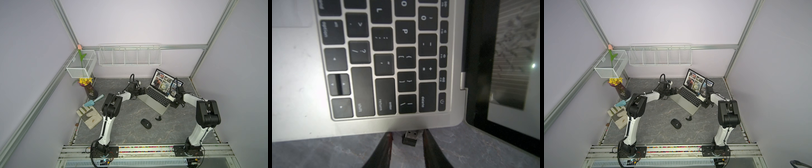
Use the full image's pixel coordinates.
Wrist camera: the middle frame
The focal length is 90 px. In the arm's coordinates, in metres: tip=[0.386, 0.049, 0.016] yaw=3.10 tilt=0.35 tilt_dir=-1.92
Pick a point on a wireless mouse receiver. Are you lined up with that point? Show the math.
Wireless mouse receiver: pixel (409, 137)
Spot straight below the gripper: (406, 134)
Gap right in the image ~ 0.003 m
Gap up in the image ~ -0.004 m
Image right, in the arm's axes = (cos(yaw), sin(yaw)) = (cos(3.10), sin(3.10)) = (-0.999, 0.042)
Image up, in the arm's axes = (-sin(yaw), cos(yaw)) = (-0.042, -0.999)
Move = gap right * image right + gap up * image up = 0.003 * (-0.999, 0.042) + (-0.004) * (-0.042, -0.999) = (-0.003, 0.004) m
Goal = tip + move = (0.386, 0.049) + (-0.003, 0.004) = (0.383, 0.053) m
Length of the move = sqrt((-0.003)**2 + 0.004**2) = 0.005 m
Lined up (within 0.02 m)? 0.005 < 0.02, so yes
